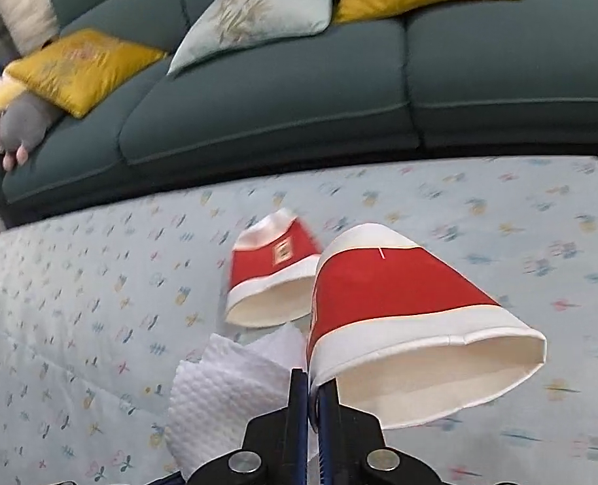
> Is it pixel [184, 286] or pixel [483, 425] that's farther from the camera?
pixel [184, 286]
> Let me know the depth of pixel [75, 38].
approx. 1.16 m
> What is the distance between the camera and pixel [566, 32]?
approx. 0.57 m
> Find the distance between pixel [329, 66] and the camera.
approx. 0.74 m
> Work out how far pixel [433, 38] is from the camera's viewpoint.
approx. 0.69 m
